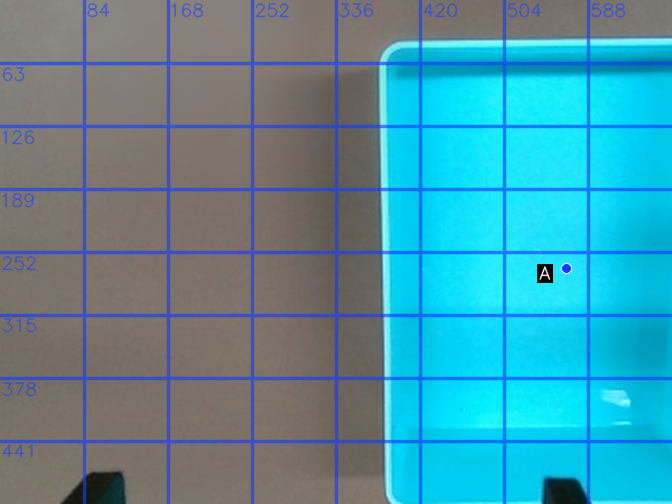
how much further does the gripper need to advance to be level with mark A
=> Roughly 39.1 cm ahead of the tips.
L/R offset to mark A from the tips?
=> Looks like 15.5 cm right.
